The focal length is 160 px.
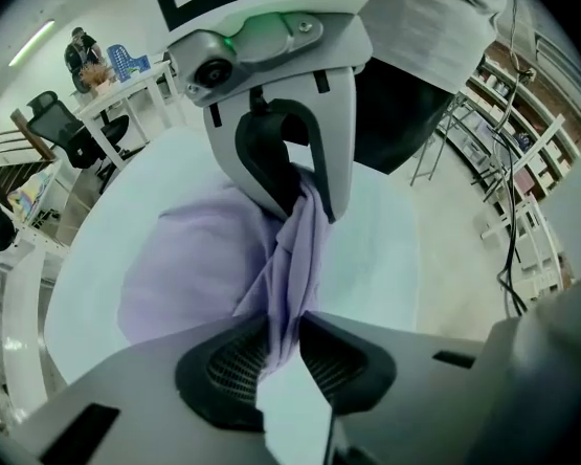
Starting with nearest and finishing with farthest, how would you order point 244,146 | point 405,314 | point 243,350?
point 243,350, point 244,146, point 405,314

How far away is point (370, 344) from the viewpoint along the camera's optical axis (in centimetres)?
6.0

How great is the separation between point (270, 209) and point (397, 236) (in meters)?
0.224

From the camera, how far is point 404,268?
21.3cm

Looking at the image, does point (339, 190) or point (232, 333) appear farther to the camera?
point (339, 190)

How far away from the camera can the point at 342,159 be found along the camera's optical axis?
0.088 metres

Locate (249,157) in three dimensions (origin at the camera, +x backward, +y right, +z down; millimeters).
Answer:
(-101, -28, -52)

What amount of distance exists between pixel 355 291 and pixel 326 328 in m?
0.124

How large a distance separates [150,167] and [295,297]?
1.238ft

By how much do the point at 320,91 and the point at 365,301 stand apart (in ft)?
0.708

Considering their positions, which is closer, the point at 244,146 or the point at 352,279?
the point at 244,146

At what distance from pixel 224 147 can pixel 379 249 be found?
23.4cm

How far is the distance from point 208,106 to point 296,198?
3.54 inches

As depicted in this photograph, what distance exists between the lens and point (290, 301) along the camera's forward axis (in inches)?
4.01

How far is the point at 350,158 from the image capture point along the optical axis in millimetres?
88

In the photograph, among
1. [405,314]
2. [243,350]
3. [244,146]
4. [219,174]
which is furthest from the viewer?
[219,174]

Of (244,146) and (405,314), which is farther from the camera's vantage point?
(405,314)

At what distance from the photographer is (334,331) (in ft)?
0.250

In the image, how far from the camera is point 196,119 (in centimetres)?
152.7

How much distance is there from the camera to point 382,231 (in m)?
0.236

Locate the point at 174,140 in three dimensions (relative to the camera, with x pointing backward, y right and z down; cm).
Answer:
(-28.7, -27.0, -22.1)

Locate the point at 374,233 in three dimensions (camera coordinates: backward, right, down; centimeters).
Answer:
(-23.3, 13.1, 0.0)

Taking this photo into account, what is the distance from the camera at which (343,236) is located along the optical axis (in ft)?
0.694
